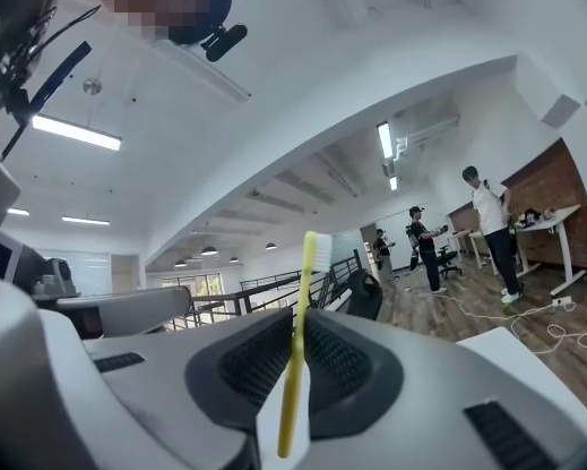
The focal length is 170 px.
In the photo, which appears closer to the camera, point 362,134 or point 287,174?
point 362,134

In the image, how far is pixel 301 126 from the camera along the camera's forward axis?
1.24 m

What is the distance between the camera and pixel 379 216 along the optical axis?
4.97 metres

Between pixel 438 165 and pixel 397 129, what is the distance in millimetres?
1836

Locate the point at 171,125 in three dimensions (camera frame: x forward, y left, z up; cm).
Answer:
(182.9, 174.9, 150.6)

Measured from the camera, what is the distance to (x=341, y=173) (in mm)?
3913

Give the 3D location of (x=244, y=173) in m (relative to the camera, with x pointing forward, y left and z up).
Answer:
(1.596, 0.489, 0.602)

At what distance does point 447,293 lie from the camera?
2.01 m

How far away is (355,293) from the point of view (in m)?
1.07

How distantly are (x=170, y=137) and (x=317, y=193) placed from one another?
4.05 meters

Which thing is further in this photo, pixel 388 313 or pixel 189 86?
pixel 388 313

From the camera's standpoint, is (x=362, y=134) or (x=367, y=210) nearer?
(x=362, y=134)

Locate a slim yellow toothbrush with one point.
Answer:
(296, 338)

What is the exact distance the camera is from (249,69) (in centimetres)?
135.8

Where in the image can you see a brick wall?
(544,186)

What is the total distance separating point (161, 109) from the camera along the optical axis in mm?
1543

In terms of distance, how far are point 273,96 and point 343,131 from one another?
92.9 centimetres

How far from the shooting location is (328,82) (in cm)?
110.0

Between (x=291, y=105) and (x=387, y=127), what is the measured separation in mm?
1545
